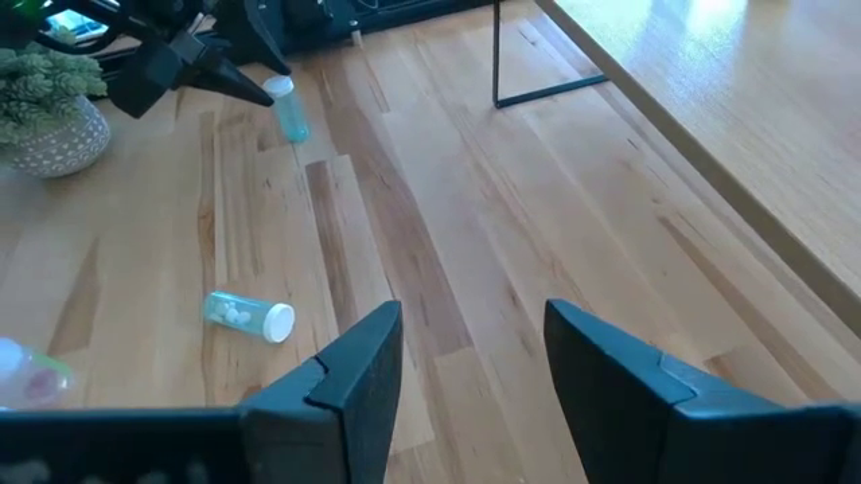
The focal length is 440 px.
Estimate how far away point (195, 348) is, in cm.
31.6
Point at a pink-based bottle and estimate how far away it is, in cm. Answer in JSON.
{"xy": [34, 375], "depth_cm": 28.1}
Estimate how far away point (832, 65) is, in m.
0.229
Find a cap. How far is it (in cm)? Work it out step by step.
Position in the image: (279, 320)
Opposite edges: (278, 304), (278, 342)
Size in pixels = 342 - 304 = 38 px
True size ≈ 2.8 cm
Depth = focal length · true size / size in pixels = 440 · 2.8 / 38 = 32.4 cm
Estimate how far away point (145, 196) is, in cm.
41.7
